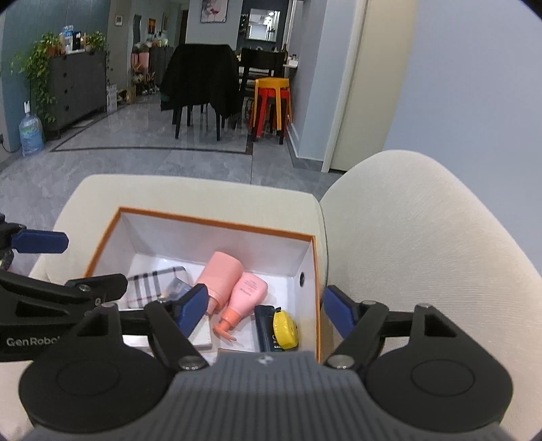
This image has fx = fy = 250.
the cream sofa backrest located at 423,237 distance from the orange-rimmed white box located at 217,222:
293 millimetres.
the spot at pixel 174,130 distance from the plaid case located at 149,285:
2254 millimetres.
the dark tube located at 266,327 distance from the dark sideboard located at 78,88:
3327 millimetres.
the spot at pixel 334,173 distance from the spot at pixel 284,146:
558 millimetres.
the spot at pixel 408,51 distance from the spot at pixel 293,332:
1927 millimetres.
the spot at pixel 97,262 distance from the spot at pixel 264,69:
2471 millimetres.
